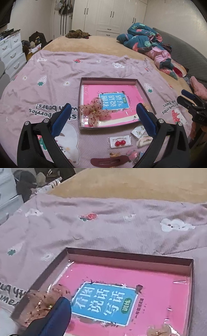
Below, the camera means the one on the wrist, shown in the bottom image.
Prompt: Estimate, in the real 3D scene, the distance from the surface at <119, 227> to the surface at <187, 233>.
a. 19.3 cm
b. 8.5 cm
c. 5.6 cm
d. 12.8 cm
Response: a

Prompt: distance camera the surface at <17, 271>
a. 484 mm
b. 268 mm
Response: a

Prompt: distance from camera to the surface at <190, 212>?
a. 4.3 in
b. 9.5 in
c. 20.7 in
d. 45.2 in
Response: c

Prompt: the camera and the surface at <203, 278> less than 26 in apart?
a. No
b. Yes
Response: b

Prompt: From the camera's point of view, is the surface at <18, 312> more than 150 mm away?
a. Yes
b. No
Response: a

